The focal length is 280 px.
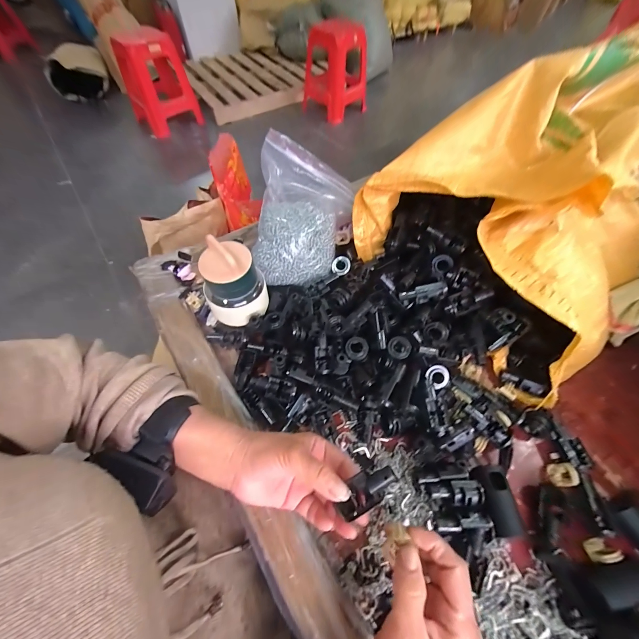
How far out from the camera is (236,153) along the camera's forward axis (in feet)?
2.308

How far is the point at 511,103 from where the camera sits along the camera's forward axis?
323 mm

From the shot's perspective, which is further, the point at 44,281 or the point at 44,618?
the point at 44,281

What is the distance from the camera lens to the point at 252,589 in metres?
0.269

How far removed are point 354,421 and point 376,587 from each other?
147 millimetres

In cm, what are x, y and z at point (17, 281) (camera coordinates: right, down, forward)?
(-148.9, -18.9, 137.3)

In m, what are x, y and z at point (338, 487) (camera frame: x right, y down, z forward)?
(0.015, 0.131, 0.217)

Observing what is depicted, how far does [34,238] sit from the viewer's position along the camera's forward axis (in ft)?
4.687

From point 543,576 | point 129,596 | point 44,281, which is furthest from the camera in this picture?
point 44,281

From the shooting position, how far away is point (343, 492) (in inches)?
8.53

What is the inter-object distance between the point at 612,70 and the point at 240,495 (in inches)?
23.94

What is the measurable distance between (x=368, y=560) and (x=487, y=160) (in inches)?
18.39

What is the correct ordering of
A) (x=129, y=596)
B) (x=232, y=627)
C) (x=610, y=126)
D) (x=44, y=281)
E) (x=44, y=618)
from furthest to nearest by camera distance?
(x=44, y=281), (x=610, y=126), (x=232, y=627), (x=129, y=596), (x=44, y=618)

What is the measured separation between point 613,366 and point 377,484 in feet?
1.314

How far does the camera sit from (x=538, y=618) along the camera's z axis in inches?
9.73

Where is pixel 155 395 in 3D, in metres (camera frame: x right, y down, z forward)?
(-0.151, 0.069, 0.255)

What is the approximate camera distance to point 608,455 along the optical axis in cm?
32.7

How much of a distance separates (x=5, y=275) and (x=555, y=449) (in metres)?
2.141

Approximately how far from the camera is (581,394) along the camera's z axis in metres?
0.362

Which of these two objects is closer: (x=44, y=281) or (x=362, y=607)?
(x=362, y=607)

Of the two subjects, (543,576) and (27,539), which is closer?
(27,539)

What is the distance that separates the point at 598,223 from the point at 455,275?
0.174 meters

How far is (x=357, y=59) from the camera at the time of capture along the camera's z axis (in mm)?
1867
